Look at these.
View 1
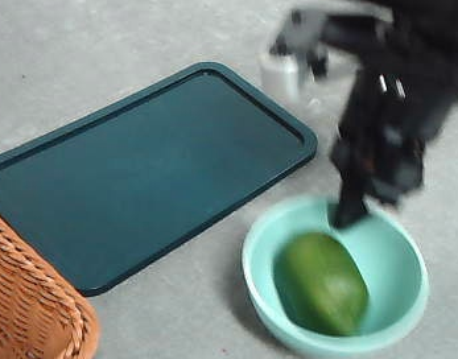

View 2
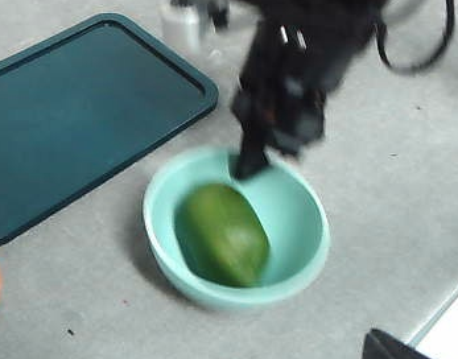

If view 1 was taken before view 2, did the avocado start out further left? no
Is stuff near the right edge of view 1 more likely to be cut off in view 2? no
